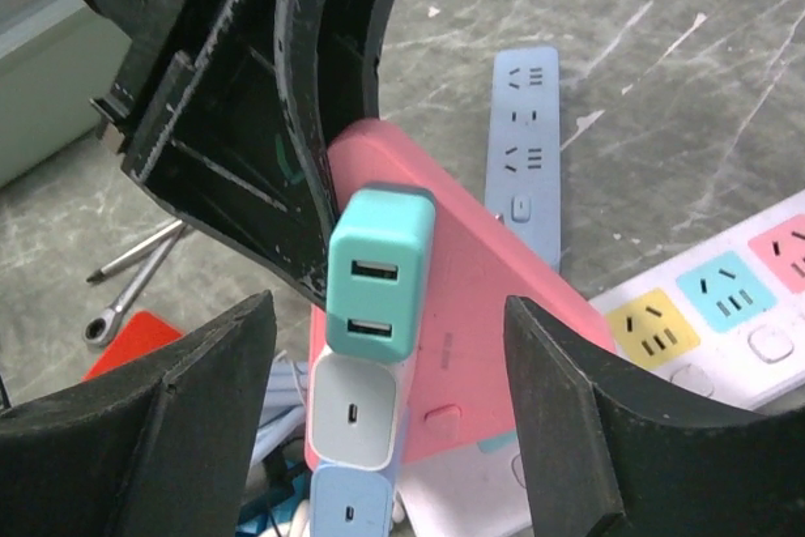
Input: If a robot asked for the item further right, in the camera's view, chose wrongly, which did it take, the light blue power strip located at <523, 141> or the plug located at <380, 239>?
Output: The plug.
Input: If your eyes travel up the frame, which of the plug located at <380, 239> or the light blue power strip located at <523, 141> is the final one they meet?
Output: The light blue power strip.
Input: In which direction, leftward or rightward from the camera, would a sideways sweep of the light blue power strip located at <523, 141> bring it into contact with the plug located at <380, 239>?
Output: Leftward.
